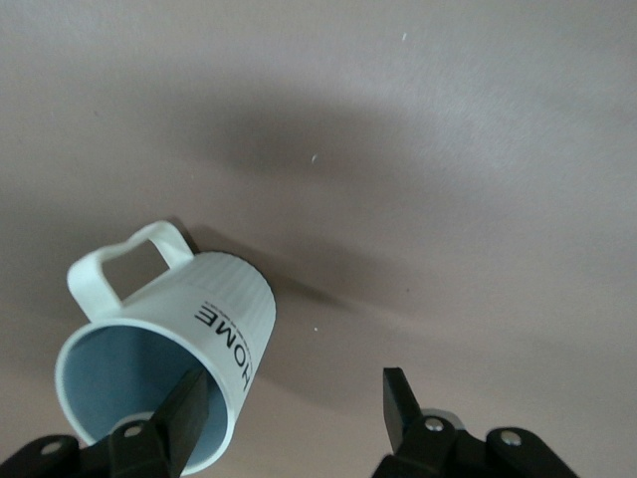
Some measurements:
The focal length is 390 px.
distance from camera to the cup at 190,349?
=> 16.1cm
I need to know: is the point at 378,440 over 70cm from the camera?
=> no
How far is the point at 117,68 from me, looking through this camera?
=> 22.6cm
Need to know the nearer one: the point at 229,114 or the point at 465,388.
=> the point at 229,114
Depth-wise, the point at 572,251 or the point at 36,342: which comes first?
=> the point at 572,251
